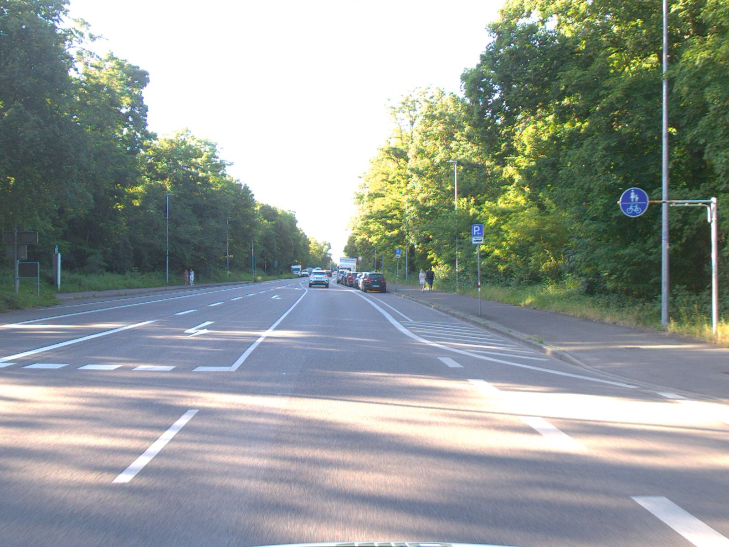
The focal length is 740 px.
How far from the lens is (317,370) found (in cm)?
1142

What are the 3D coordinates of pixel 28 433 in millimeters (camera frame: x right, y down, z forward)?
(-3118, 1417, 6792)

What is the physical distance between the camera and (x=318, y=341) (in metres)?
16.0

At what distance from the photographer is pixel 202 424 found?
24.0ft

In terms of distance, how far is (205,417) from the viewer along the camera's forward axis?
7.65 meters

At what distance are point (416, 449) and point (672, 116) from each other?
17.4 metres

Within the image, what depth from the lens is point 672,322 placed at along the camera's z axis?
18.2m

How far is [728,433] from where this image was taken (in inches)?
291

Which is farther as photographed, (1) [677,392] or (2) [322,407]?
(1) [677,392]

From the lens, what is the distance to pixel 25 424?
7.21 m

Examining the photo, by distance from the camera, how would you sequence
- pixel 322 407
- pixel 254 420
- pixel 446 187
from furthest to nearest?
1. pixel 446 187
2. pixel 322 407
3. pixel 254 420

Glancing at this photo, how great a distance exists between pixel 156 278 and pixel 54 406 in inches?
2524

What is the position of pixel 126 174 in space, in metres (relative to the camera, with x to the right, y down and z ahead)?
(-20.54, -8.17, 63.24)

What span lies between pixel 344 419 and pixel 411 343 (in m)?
8.88

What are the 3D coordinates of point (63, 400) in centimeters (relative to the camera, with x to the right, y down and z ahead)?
(-354, 142, 861)

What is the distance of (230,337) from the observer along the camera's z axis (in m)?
16.7

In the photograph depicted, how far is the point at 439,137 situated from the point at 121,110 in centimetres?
2777

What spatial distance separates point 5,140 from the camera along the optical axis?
24350mm

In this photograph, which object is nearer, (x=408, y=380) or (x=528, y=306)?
(x=408, y=380)

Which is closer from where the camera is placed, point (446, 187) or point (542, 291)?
point (542, 291)

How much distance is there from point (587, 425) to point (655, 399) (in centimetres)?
221

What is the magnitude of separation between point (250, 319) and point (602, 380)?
13469 millimetres

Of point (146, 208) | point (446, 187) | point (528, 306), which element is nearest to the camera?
point (528, 306)
